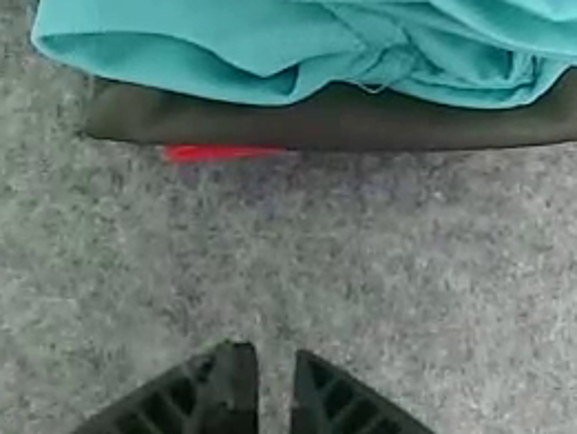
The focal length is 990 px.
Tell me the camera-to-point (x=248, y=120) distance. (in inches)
8.0 inches
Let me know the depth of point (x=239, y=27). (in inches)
7.4 inches
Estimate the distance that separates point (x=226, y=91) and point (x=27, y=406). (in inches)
3.3 inches
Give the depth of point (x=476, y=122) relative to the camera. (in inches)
8.3 inches
